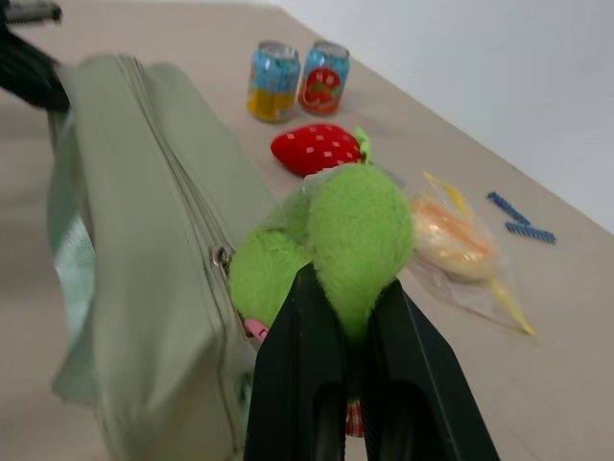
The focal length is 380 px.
the spot at pixel (229, 227) distance to camera: 0.149 m
the spot at pixel (268, 351)-the spot at pixel (282, 20) closer to camera: the spot at pixel (268, 351)
dist the spot at pixel (204, 235) to the plush near (358, 226): 0.084 m
the spot at pixel (336, 285) vs the spot at pixel (596, 60) farther: the spot at pixel (596, 60)
